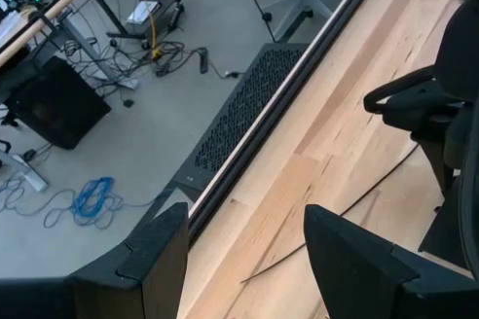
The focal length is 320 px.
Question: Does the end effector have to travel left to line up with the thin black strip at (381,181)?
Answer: No

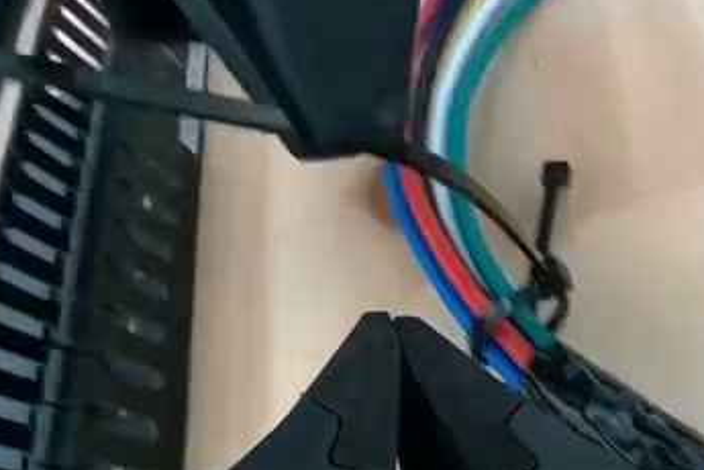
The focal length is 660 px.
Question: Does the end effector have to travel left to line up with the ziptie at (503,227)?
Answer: No

